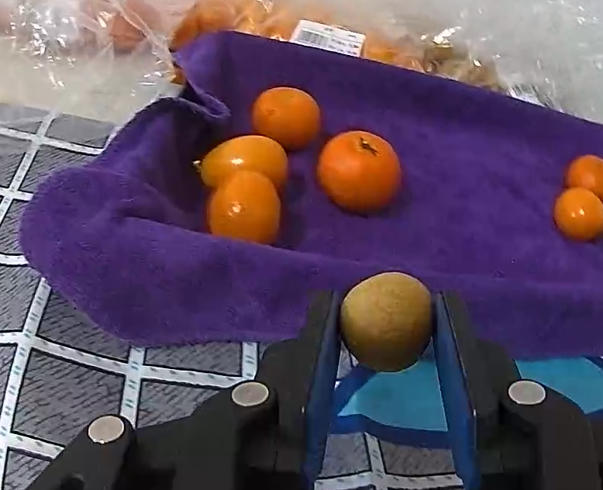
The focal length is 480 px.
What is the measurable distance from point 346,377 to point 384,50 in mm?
281

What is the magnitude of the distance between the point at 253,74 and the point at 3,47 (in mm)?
176

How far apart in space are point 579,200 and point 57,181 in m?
0.271

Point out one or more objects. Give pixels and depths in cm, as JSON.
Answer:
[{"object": "brown-green fruit", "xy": [386, 320], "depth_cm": 10.9}, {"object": "purple towel", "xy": [471, 140], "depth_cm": 33.0}]

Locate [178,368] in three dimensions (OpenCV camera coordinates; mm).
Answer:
(-46, 46, 168)

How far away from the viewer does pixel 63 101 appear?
0.821 ft

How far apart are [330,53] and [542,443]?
0.303m

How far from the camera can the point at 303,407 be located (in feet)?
0.266

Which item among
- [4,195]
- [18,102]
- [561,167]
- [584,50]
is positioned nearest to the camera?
[4,195]

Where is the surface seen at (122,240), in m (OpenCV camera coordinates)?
(-0.060, 0.000, 0.153)

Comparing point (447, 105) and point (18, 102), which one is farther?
point (447, 105)

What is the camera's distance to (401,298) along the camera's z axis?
11.1 centimetres

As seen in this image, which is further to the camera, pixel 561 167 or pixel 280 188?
pixel 561 167

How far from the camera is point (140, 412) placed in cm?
15.2

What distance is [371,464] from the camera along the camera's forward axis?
15.2 centimetres

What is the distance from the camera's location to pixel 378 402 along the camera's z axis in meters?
0.172

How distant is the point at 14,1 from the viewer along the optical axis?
25.1 centimetres

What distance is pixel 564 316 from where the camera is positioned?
181mm
